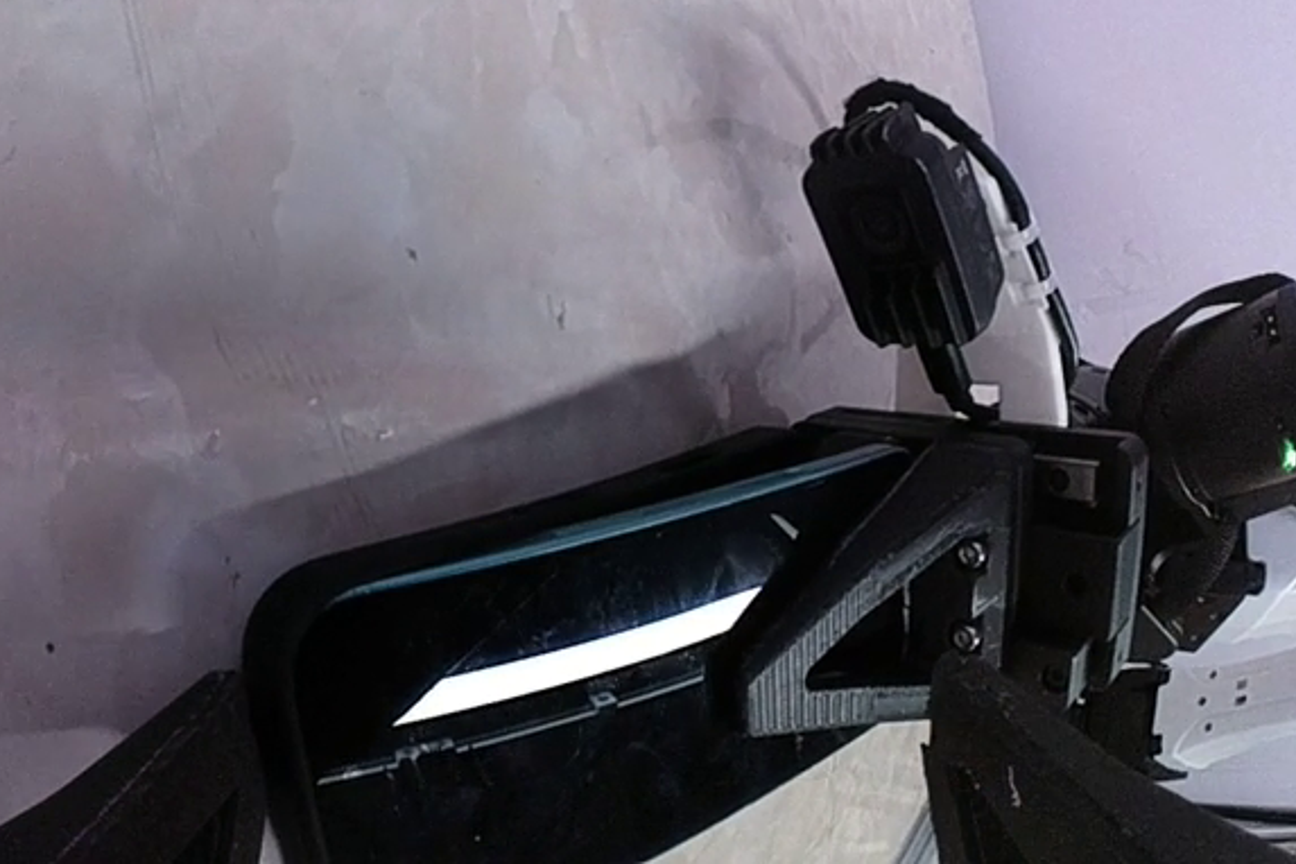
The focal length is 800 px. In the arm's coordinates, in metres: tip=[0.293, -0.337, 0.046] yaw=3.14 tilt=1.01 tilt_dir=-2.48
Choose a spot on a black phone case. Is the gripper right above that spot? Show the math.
Black phone case: at (308, 661)
Spot straight below the gripper: (471, 681)
Offset right in the picture ≈ -0.023 m
Offset up in the picture ≈ 0.007 m
Picture right, in the arm's axes = (cos(yaw), sin(yaw)) = (cos(3.14), sin(3.14)) = (-1.000, 0.002)
Picture up, in the arm's axes = (-sin(yaw), cos(yaw)) = (-0.002, -1.000)
Move = offset right × picture right + offset up × picture up = -0.023 × (-1.000, 0.002) + 0.007 × (-0.002, -1.000) = (0.023, -0.007) m
New position = tip + move = (0.293, -0.337) + (0.023, -0.007) = (0.316, -0.344) m
Distance to move = √(0.023² + (-0.007)²) = 0.024 m
Lined up (within 0.02 m)? 0.024 ≥ 0.02, so no
